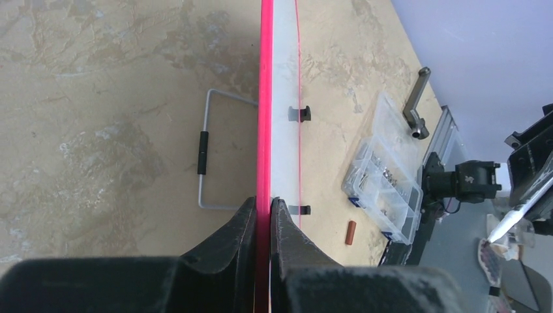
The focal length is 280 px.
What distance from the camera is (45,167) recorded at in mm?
257

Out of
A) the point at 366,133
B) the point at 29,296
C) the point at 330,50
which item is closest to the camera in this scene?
the point at 29,296

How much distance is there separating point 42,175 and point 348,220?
43.8 cm

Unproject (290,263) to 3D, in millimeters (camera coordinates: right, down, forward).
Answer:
(2, 27, 73)

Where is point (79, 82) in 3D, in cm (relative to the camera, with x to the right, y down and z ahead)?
(-20.4, -7.8, 28.1)

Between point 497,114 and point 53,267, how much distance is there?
3.267ft

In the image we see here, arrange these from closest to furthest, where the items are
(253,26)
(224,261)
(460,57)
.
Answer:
(224,261) < (253,26) < (460,57)

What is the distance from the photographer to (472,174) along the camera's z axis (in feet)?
1.95

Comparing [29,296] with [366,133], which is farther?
[366,133]

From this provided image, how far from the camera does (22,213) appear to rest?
24.3cm

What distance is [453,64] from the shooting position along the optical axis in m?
0.76

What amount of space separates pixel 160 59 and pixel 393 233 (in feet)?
1.62

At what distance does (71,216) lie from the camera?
264 millimetres

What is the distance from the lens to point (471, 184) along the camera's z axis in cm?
58.8

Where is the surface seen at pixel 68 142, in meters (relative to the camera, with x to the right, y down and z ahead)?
(-0.207, -0.016, 0.270)

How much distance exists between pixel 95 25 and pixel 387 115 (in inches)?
21.95

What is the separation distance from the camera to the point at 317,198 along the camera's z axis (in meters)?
0.47

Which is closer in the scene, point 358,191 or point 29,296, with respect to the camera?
point 29,296

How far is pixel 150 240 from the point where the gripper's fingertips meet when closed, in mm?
215

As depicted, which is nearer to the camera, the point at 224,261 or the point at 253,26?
the point at 224,261

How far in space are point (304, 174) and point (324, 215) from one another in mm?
80

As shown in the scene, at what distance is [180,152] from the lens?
337 millimetres

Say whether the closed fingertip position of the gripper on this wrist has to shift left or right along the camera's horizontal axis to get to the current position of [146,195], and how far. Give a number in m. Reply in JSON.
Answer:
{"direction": "left", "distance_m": 0.140}

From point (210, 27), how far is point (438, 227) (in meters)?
0.69

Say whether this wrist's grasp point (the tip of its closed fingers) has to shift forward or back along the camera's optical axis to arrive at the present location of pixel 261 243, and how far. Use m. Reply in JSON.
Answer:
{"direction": "back", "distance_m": 0.031}

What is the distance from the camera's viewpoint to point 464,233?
810mm

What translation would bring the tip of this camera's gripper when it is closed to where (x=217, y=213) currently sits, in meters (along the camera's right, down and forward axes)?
(-0.073, 0.045, 0.207)
